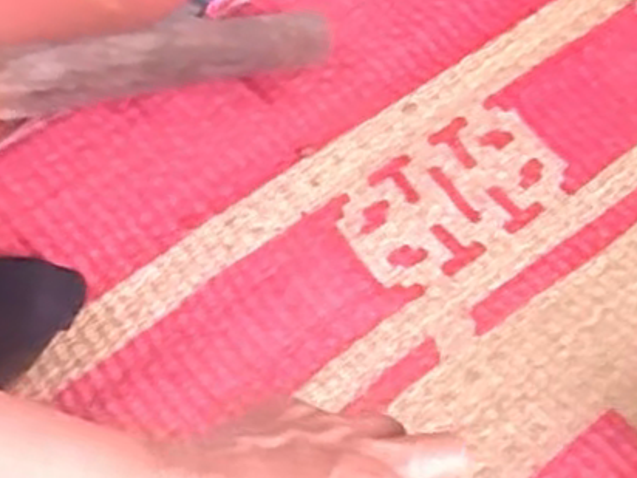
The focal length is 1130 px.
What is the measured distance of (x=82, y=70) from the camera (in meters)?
0.67

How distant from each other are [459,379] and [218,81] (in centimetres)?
23.9

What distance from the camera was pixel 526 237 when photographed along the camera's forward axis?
0.67 meters

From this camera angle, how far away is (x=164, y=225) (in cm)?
66.7

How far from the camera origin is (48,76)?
668 millimetres

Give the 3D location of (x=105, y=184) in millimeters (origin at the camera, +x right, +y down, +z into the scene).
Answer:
(-128, -33, 677)

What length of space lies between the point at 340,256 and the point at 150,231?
113 millimetres

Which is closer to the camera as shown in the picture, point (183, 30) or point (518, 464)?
point (518, 464)

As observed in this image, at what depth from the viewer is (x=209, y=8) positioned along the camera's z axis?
73.6 cm

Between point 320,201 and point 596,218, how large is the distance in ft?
0.55

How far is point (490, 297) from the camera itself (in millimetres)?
655

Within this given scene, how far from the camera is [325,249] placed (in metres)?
0.66

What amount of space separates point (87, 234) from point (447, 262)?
0.693ft

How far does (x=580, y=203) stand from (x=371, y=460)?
12.67 inches

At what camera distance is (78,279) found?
0.63 m

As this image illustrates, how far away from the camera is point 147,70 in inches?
26.67

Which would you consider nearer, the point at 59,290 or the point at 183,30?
the point at 59,290

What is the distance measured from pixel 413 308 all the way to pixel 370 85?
153mm

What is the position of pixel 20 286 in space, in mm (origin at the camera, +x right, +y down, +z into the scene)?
(-158, 25, 598)

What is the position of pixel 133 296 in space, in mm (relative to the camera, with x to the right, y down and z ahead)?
(-105, 32, 643)

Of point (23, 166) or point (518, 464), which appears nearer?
point (518, 464)
